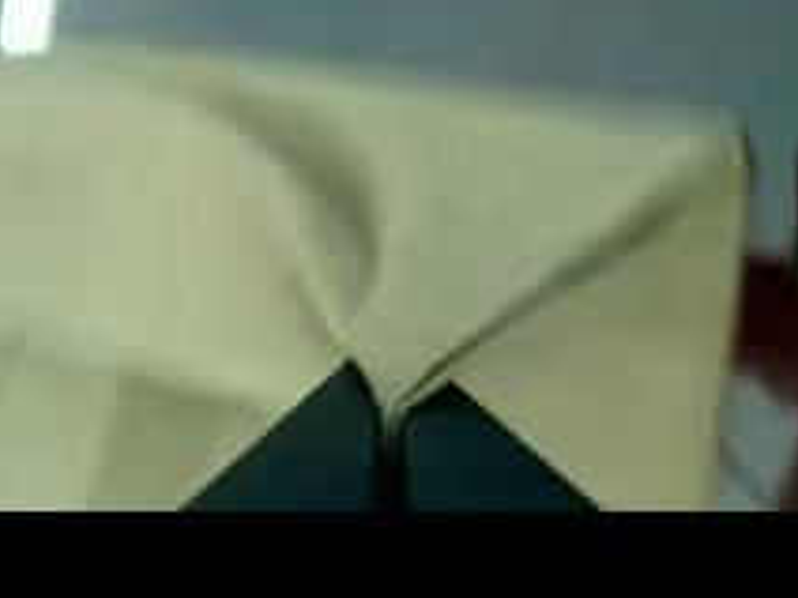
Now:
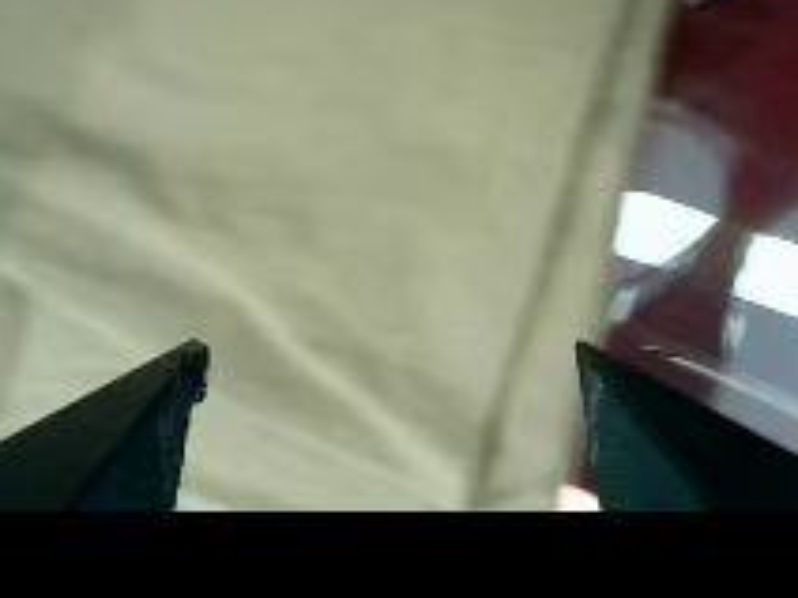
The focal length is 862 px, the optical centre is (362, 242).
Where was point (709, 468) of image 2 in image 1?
on the gripper
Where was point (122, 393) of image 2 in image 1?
on the gripper
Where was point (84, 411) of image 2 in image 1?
on the gripper
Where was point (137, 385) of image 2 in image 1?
on the gripper
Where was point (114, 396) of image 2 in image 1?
on the gripper
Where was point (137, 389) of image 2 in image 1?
on the gripper
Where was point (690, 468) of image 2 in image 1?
on the gripper
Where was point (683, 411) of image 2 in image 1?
on the gripper
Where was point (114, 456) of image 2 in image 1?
on the gripper
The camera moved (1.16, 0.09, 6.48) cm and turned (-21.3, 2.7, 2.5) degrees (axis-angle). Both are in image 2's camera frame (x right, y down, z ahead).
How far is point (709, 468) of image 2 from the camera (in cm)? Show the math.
Match in image 1: it moves with the camera, so can't triangulate
Estimated depth ~ 11.6 cm
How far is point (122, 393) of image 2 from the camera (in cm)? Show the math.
Match in image 1: it moves with the camera, so can't triangulate
Estimated depth ~ 13.7 cm
